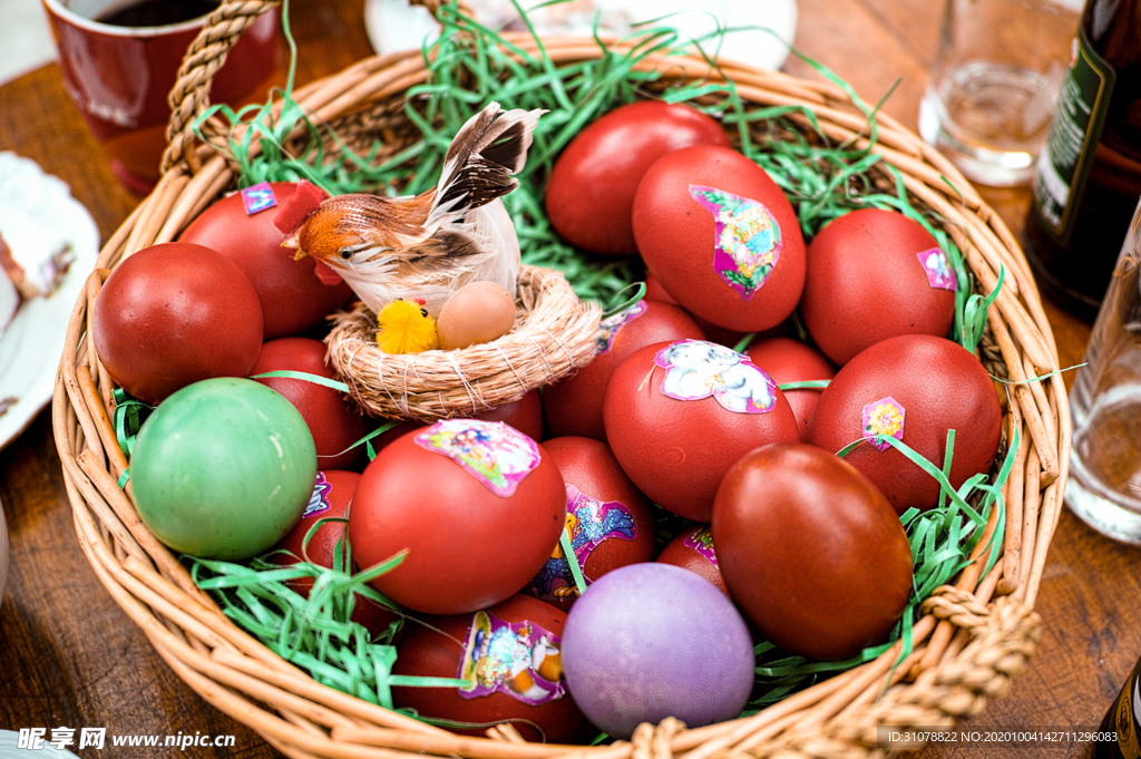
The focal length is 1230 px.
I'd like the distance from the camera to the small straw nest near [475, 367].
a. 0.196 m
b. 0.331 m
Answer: b
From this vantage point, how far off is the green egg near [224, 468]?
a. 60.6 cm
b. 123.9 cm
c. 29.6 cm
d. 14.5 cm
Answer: c
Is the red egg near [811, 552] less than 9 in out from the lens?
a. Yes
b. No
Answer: b
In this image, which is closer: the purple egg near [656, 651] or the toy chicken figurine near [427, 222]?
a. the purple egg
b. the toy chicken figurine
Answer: a
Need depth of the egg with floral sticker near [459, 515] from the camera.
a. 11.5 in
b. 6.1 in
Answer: a
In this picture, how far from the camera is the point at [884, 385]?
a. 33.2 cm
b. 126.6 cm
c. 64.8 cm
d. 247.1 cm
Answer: a
